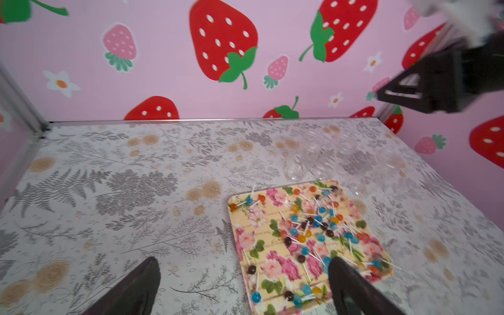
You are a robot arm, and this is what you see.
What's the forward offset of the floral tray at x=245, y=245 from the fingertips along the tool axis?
17.0 cm

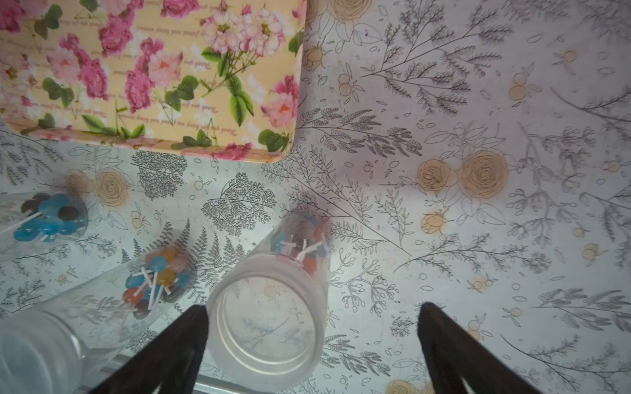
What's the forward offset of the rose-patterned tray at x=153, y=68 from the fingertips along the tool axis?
17.1 cm

